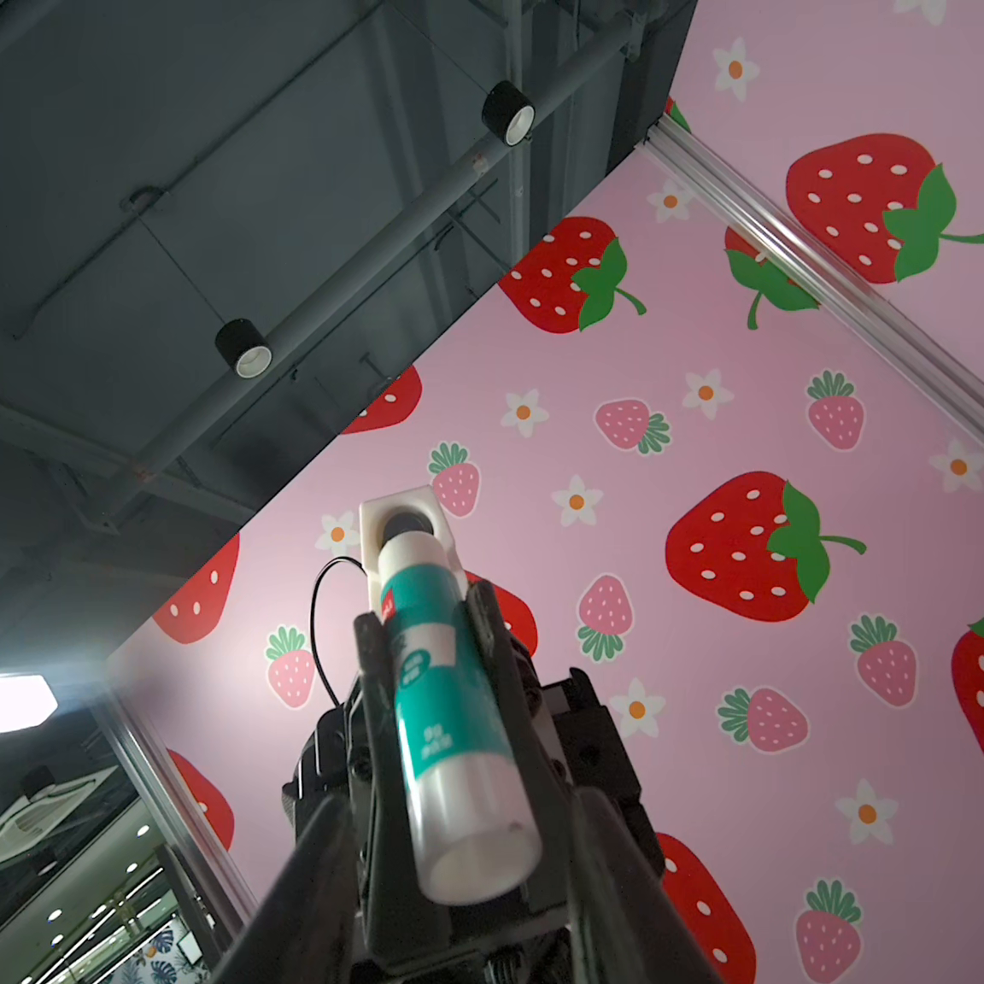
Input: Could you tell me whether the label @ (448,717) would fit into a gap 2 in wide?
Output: yep
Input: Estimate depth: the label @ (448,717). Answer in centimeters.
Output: 9.9 cm
